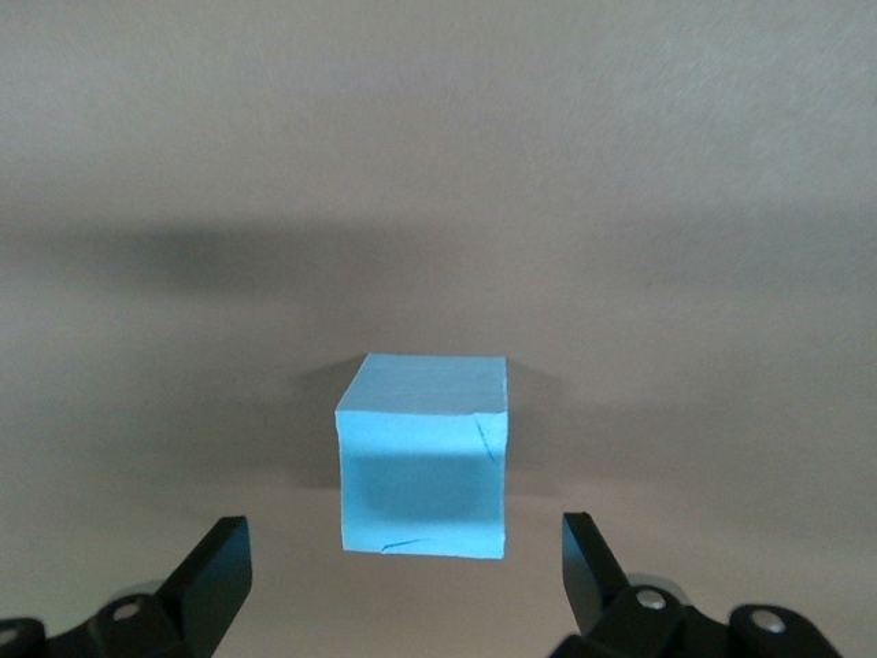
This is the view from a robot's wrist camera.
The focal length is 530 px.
lens-to-blue block at pixel column 421, row 421 distance ... 18 cm
width of the blue block at pixel column 421, row 421 ... 6 cm
